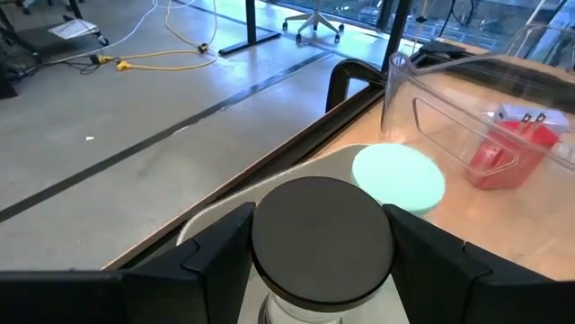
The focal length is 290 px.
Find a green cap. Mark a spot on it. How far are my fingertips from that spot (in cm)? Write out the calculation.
Where the fingertips would meet: at (317, 215), depth ≈ 11.0 cm
Green cap: at (398, 176), depth ≈ 13.7 cm
Forward = object depth − fingertip depth = 13.7 − 11.0 = 2.7 cm
Right of the fingertips ≈ 4.1 cm
Down from the fingertips ≈ -1.3 cm
Straight-line distance = √(forward² + right² + down²) = √(2.7² + 4.1² + (-1.3)²) = 5.1 cm
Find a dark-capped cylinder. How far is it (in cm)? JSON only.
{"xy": [321, 238], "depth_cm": 8.8}
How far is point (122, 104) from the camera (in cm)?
185.7
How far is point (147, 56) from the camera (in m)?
2.41
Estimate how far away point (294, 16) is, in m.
3.00
